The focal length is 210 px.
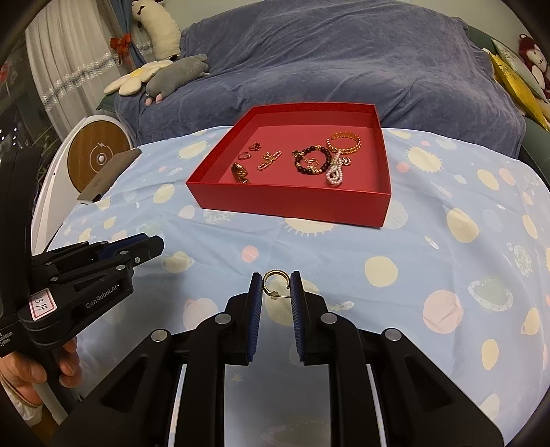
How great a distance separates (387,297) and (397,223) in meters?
0.091

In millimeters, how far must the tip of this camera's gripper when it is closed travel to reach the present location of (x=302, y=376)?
91

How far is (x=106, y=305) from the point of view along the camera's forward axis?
3.31 inches

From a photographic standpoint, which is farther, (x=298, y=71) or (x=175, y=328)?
(x=298, y=71)

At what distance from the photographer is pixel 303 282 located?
7.66 inches

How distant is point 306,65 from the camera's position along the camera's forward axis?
29.98 inches

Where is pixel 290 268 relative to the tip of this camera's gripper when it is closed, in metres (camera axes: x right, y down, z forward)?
(0.014, 0.008, 0.076)

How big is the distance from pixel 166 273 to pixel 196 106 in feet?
2.951

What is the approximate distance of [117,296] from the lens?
0.093 m

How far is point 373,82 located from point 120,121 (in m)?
1.353

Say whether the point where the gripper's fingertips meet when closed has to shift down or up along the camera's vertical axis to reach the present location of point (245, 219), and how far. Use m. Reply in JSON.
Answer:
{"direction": "up", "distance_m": 0.041}

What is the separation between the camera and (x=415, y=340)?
134mm

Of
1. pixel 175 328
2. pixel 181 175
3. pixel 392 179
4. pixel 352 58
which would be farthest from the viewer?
pixel 352 58

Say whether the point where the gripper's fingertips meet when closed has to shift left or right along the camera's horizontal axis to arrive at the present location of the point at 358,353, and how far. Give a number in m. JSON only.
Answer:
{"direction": "right", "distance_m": 0.025}

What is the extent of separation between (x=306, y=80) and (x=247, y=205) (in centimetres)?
70.0

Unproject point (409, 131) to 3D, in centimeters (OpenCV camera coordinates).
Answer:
(27.1, -18.4, 33.4)

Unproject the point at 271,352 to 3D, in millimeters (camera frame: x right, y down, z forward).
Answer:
(-4, 110, 157)

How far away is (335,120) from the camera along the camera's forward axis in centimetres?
35.5

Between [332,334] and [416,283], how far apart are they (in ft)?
0.508

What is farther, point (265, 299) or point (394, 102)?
point (394, 102)

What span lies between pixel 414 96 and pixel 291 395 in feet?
2.999

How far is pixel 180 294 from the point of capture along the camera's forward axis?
0.676 feet

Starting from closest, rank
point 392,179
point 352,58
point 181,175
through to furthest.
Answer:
1. point 392,179
2. point 181,175
3. point 352,58

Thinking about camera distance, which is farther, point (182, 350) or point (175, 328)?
point (175, 328)

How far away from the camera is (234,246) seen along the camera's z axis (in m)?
0.235

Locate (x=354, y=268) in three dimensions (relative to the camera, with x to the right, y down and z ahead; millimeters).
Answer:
(77, 44, 193)

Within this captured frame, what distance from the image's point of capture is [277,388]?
0.443 ft
